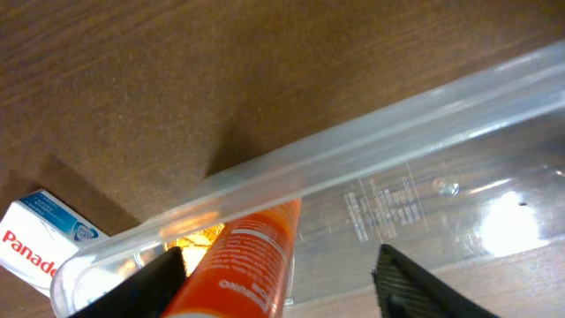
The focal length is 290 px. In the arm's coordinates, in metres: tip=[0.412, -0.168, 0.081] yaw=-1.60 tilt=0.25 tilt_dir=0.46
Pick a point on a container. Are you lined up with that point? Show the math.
Container: at (430, 177)
Going straight down, the gripper lands at: (297, 185)
Gap right in the image ≈ 0.078 m
Gap up in the image ≈ 0.005 m
Image right, in the arm's axes = (cos(yaw), sin(yaw)) = (cos(-1.60), sin(-1.60)) = (-0.029, -1.000)
Image up, in the arm's axes = (-sin(yaw), cos(yaw)) = (1.000, -0.029)
Move = gap right · image right + gap up · image up = 0.078 · (-0.029, -1.000) + 0.005 · (1.000, -0.029) = (0.003, -0.078) m
Goal = tip + move = (0.412, -0.168) + (0.003, -0.078) = (0.415, -0.246) m
Length of the move = √(0.003² + (-0.078)²) = 0.078 m
Lined up (within 0.02 m)? 0.078 ≥ 0.02, so no
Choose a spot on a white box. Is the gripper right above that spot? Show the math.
White box: at (46, 232)
Going straight down, the gripper lands at: (297, 185)
Gap right in the image ≈ -0.158 m
Gap up in the image ≈ -0.033 m
Image right, in the arm's axes = (cos(yaw), sin(yaw)) = (cos(-1.60), sin(-1.60)) = (-0.029, -1.000)
Image up, in the arm's axes = (-sin(yaw), cos(yaw)) = (1.000, -0.029)
Move = gap right · image right + gap up · image up = -0.158 · (-0.029, -1.000) + (-0.033) · (1.000, -0.029) = (-0.028, 0.159) m
Goal = tip + move = (0.412, -0.168) + (-0.028, 0.159) = (0.384, -0.009) m
Length of the move = √((-0.028)² + 0.159²) = 0.161 m
Lined up (within 0.02 m)? 0.161 ≥ 0.02, so no
